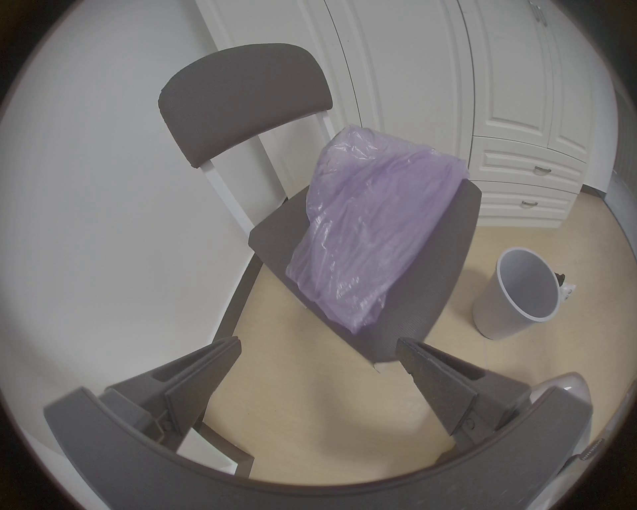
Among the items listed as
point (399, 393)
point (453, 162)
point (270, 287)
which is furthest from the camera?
point (270, 287)

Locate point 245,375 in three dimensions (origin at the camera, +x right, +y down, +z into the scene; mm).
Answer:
(-296, 482, 574)

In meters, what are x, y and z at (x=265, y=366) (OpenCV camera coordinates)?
(-0.203, 0.427, 0.578)

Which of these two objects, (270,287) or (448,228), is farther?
(270,287)

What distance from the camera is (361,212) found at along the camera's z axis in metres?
0.188

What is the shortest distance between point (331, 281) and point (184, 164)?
2.420ft

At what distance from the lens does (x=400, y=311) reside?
0.155m

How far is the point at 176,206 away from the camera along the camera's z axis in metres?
0.506

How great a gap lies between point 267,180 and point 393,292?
103.6 centimetres

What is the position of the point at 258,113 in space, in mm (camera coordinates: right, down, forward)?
(-118, -278, 267)

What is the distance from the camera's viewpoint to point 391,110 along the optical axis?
0.425m

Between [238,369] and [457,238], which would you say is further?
[238,369]

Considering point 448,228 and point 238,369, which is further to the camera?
point 238,369

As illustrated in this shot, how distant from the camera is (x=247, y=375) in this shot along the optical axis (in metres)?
0.571

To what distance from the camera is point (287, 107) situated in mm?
299

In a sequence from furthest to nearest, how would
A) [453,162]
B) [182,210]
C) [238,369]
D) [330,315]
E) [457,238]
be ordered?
[238,369] → [182,210] → [453,162] → [457,238] → [330,315]

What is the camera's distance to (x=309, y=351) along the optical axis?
1.884ft

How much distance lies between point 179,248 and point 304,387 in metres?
0.667

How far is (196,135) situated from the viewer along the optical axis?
0.220m

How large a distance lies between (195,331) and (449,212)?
857mm

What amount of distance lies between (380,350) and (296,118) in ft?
1.512

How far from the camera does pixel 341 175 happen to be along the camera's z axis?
0.222m

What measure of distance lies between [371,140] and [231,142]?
0.254 meters
